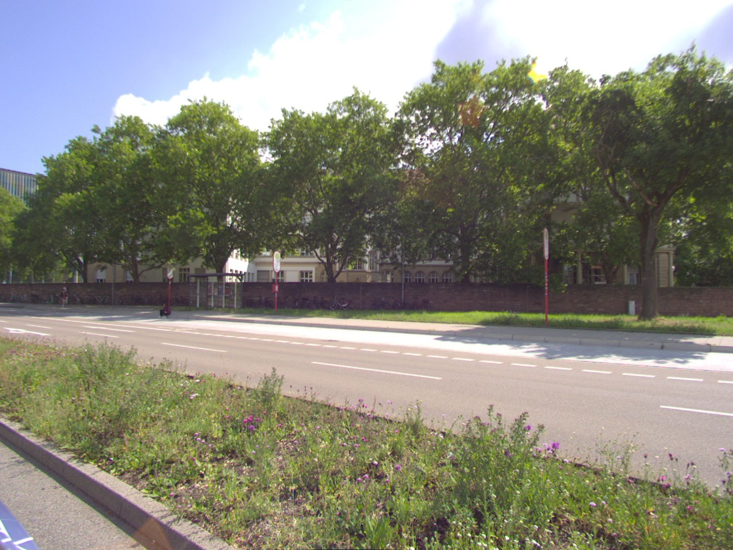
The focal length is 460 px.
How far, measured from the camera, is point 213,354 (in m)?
11.0

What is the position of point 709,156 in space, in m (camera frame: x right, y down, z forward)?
(11.50, -3.87, 15.79)

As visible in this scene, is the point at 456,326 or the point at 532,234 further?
the point at 532,234

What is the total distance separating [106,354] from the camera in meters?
10.1

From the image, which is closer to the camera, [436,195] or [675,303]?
[436,195]

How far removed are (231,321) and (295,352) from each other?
13.2m

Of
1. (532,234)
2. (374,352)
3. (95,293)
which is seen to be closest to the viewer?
(374,352)

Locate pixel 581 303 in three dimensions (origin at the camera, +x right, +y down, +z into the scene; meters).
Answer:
(16.41, 2.14, 35.74)

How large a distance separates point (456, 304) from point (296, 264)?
38820 mm

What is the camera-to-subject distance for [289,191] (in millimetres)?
38019

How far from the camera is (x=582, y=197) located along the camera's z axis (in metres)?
40.8

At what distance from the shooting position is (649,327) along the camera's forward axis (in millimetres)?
15849

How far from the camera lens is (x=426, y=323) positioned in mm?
19934

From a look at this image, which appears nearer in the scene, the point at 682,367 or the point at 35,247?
the point at 682,367

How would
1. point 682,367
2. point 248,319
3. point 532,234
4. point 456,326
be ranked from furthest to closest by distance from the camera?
point 532,234 → point 248,319 → point 456,326 → point 682,367

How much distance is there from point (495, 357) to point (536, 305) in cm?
2640

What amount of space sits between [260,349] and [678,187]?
16.9 metres

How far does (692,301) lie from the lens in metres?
35.5

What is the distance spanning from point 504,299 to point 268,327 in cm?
2164

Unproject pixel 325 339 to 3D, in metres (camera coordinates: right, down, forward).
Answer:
(-1.47, 2.21, 16.15)

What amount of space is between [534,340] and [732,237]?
2722 cm

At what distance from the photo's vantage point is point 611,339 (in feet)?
43.8

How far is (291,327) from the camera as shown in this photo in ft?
68.7
